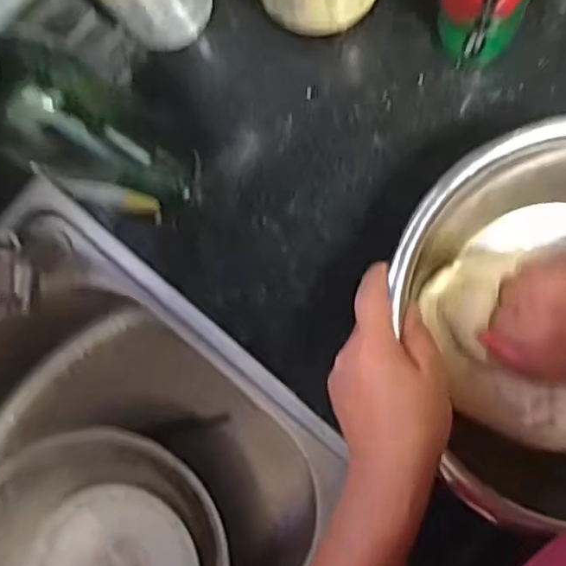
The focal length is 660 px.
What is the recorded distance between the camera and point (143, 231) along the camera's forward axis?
0.565 metres

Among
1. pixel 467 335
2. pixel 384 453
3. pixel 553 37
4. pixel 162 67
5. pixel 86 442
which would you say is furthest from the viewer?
pixel 86 442

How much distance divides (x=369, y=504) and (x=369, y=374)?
0.238 ft

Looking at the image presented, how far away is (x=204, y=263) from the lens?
554mm

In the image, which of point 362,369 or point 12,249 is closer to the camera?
point 362,369

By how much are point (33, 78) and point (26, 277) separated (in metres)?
0.224

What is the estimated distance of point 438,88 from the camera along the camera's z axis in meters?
0.532

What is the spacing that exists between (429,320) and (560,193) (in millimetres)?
143

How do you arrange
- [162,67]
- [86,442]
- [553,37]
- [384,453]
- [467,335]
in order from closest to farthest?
[384,453] → [467,335] → [553,37] → [162,67] → [86,442]

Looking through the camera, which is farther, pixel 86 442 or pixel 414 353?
pixel 86 442

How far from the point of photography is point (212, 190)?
0.563 m

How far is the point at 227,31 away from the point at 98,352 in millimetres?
384

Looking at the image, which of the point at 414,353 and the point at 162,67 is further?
the point at 162,67

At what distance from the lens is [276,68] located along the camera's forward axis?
550 millimetres

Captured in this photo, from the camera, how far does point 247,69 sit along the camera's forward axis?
1.828 ft

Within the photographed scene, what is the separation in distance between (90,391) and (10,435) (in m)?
0.090

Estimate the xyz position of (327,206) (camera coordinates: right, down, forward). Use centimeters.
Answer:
(3.8, -6.4, 54.1)

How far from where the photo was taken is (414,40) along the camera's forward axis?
1.767 feet

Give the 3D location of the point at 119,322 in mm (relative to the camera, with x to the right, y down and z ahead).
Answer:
(-181, 43, 776)

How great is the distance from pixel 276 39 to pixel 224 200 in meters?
0.141

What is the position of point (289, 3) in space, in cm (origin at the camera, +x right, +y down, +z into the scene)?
(0.5, -21.1, 49.1)

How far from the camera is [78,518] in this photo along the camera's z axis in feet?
2.487

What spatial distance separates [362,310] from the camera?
1.369 ft
